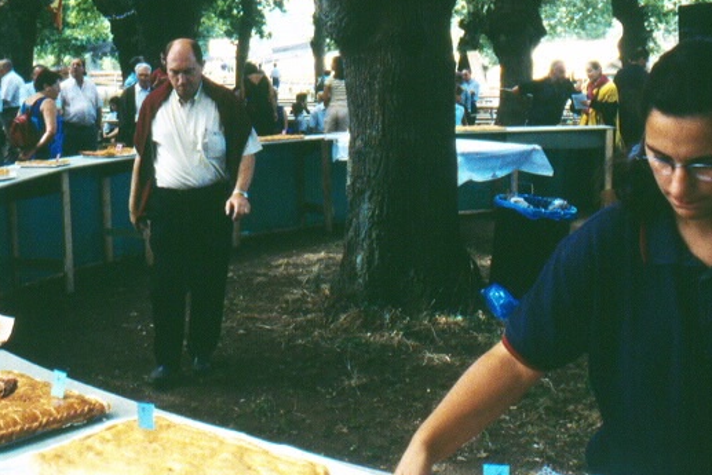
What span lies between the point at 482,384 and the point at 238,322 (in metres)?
5.92

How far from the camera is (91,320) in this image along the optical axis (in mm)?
7884

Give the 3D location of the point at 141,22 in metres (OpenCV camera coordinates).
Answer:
(-3.19, -3.19, 14.58)

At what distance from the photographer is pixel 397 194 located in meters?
7.32

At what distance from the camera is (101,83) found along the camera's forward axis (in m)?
54.4

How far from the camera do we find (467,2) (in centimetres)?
3162

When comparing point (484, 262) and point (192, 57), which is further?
point (484, 262)

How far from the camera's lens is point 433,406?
226 inches

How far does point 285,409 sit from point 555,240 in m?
3.10

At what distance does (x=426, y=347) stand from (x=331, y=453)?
1.84m

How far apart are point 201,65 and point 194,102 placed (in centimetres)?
22

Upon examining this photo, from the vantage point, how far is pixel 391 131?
7.30 meters

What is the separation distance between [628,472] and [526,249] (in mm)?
5898

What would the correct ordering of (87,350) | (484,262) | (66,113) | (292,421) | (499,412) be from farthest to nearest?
(66,113)
(484,262)
(87,350)
(292,421)
(499,412)

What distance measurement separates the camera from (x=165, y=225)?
5.89 meters

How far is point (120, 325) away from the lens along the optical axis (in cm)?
772

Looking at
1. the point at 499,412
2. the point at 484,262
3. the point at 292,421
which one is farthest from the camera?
the point at 484,262

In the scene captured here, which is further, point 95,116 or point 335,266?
point 95,116

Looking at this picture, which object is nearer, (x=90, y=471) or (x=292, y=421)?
(x=90, y=471)

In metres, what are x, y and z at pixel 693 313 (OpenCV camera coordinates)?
(0.62, 0.14, 1.87)

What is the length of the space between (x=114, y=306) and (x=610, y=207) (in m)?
6.85

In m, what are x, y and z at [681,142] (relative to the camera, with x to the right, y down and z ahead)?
(0.56, -0.17, 1.76)

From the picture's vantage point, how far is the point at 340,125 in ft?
43.4
